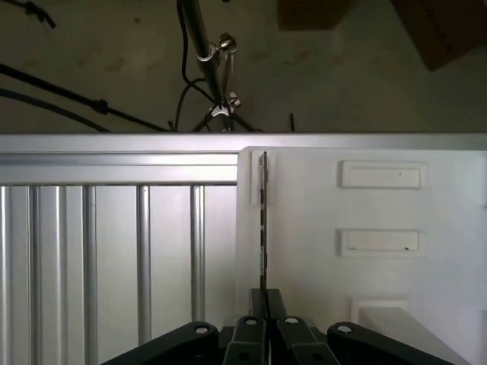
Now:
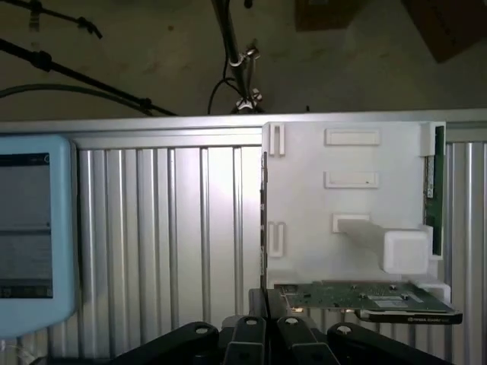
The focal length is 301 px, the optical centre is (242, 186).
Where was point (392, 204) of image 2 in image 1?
[442, 281]
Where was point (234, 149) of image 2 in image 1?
[194, 189]
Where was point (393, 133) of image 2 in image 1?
[445, 169]
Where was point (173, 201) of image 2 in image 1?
[93, 271]
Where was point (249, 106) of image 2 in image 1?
[225, 112]
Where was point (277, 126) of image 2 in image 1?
[263, 154]
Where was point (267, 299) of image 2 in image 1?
on the gripper
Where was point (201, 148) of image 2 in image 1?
[140, 186]
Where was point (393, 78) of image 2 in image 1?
[382, 86]
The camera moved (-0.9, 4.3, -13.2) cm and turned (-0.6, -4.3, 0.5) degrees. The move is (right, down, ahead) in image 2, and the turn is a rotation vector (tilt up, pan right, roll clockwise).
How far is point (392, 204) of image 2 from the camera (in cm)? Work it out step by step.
Same point in image 1: (442, 281)
Lens distortion: small
Corrected for the turn = (442, 281) rotated by (0.6, 4.3, -0.5) degrees = (476, 281)
Shift in x = 476 - 392 = 84 px
Pixels from centre = 476 - 242 = 234 px
Depth = (focal length × move right - pixels from centre × move ahead) / shift = (301 × (-0.9) - 234 × (-13.2)) / 84 = (-270.9 - (-3088.8)) / 84 = 2817.9 / 84 = 33.5 cm
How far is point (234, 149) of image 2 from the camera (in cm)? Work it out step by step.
Same point in image 1: (194, 189)
Lens distortion: small
Corrected for the turn = (194, 189) rotated by (0.6, 4.3, -0.5) degrees = (217, 186)
Shift in y = 186 - 149 = 37 px
Pixels from centre = 186 - 186 = 0 px
Depth = (focal length × move down - pixels from centre × move ahead) / shift = (301 × 4.3 - 0 × (-13.2)) / 37 = (1294.3 - 0) / 37 = 1294.3 / 37 = 35.0 cm
